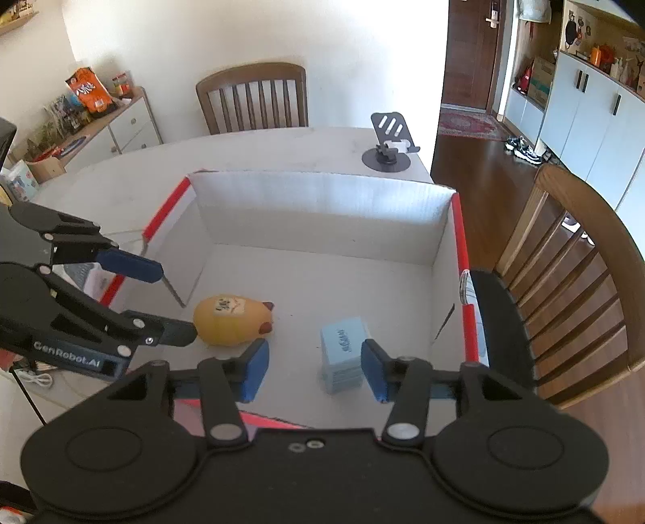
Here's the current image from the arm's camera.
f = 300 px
Estimate how far the spot at pixel (490, 143) lies from the spot at pixel (475, 190) in the physical scene. Give it in millimeters. Format: JSON
Answer:
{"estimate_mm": 808}
Determine whether the spot at pixel (490, 143) is located at a distance greater than 3000 mm from the camera. Format: JSON
Answer:
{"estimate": false}
Can you estimate how far the spot at pixel (212, 267) is from the spot at pixel (512, 230), in millimeters? Format: JSON
Answer:
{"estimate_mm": 1609}
Given the spot at pixel (475, 190) and the spot at pixel (288, 133), return the one farther from the camera. Format: JSON
Answer:
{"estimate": "spot at pixel (475, 190)"}
Which has the larger depth value, the spot at pixel (318, 90) or the spot at pixel (329, 261)? Format: JSON
Answer:
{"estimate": "spot at pixel (318, 90)"}
The spot at pixel (212, 267) is how far from the camera, in millimeters? Format: JSON
Answer:
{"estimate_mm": 352}
